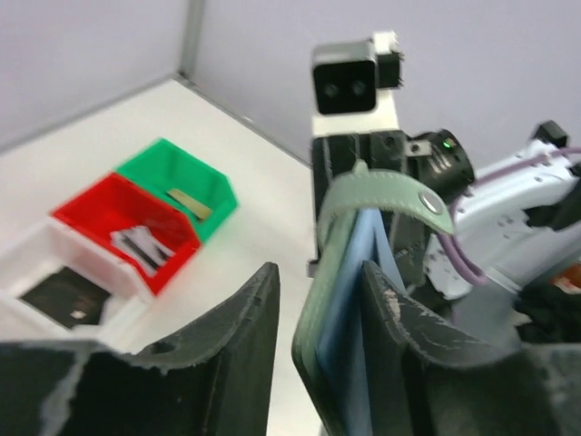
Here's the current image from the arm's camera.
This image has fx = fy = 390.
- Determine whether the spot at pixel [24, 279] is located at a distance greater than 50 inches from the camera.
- No
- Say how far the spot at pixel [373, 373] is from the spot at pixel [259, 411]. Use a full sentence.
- The direct distance between the spot at pixel [373, 373] and the spot at pixel [259, 411] works out to 1.2 inches.
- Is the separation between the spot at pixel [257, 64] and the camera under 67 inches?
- Yes
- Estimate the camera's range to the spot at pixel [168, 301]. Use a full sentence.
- Relative to the camera, the spot at pixel [168, 301] sits at a depth of 24.6 inches.
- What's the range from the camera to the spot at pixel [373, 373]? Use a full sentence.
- The spot at pixel [373, 373] lies at roughly 4.1 inches from the camera.
